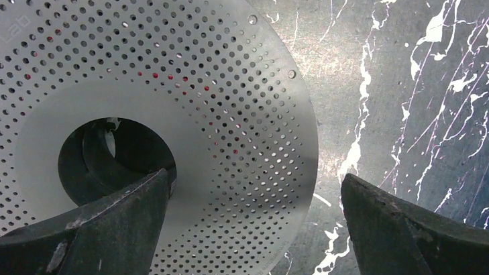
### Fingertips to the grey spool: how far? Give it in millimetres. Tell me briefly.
approx 75 millimetres

